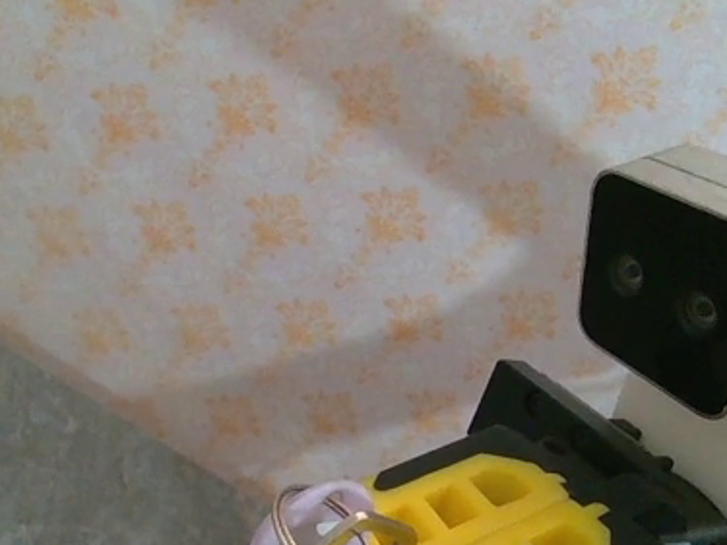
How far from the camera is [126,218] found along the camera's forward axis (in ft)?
2.09

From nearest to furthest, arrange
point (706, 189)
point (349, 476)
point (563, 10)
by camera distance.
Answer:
point (706, 189) < point (563, 10) < point (349, 476)

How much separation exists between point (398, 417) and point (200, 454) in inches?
7.80

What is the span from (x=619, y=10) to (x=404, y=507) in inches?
19.22

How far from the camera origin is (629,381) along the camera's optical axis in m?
0.19

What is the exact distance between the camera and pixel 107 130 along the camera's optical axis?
2.003 ft

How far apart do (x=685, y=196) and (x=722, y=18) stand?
468 millimetres

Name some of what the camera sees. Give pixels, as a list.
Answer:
- keyring (322, 540)

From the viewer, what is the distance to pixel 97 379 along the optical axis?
2.303ft

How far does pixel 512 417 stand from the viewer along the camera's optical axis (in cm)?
19.1

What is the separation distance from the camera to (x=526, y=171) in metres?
0.59

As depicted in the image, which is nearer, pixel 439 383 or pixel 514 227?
pixel 514 227

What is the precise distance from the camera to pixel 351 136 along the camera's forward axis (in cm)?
59.5

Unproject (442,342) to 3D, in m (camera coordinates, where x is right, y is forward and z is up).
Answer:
(0.068, 0.656, -0.061)

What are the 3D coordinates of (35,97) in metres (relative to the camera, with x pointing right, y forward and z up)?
(-0.257, 0.606, 0.136)

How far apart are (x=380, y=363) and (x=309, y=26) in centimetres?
28.1

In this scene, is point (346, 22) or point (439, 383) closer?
point (346, 22)

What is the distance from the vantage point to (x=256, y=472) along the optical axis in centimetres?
72.7
